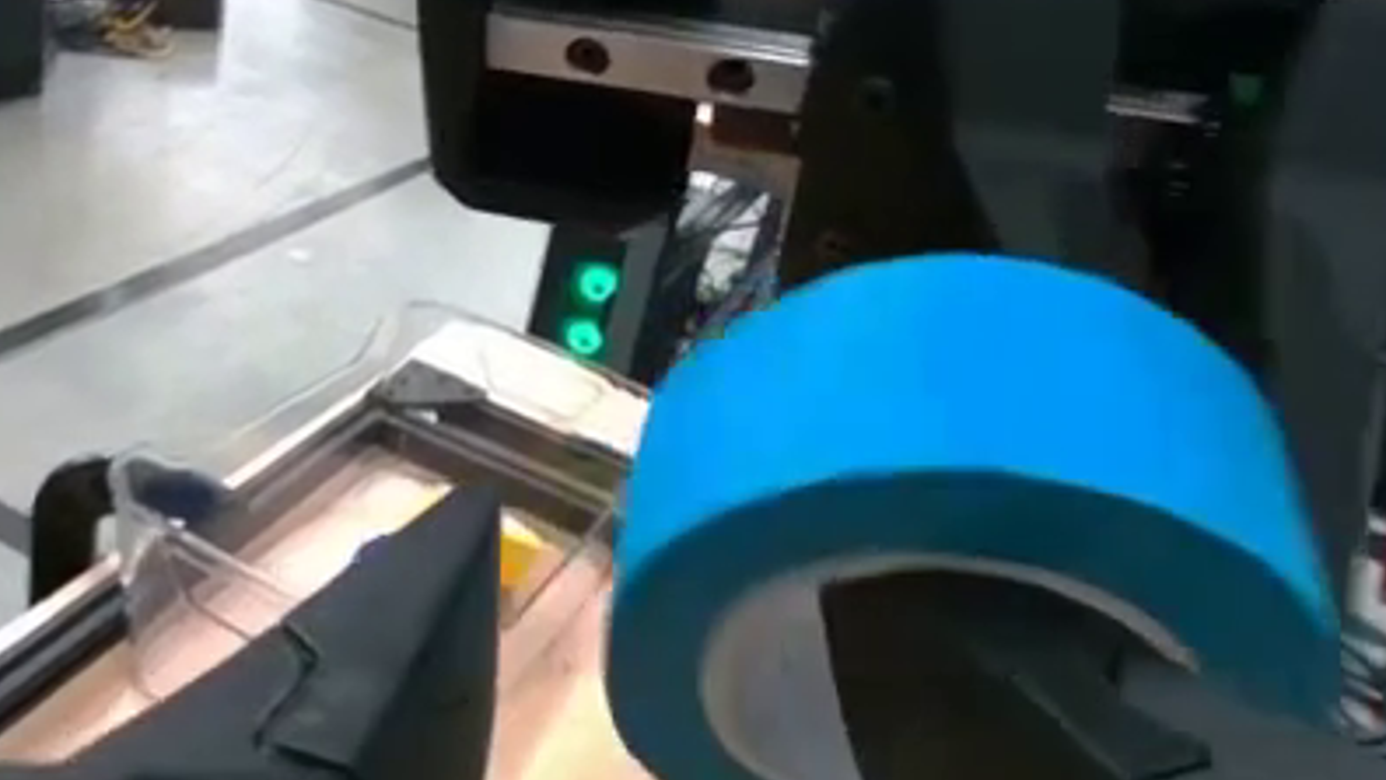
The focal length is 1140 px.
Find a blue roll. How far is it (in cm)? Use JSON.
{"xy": [964, 417], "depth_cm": 7.9}
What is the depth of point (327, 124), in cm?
384.3
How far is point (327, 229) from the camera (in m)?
3.084
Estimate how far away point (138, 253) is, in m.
2.741
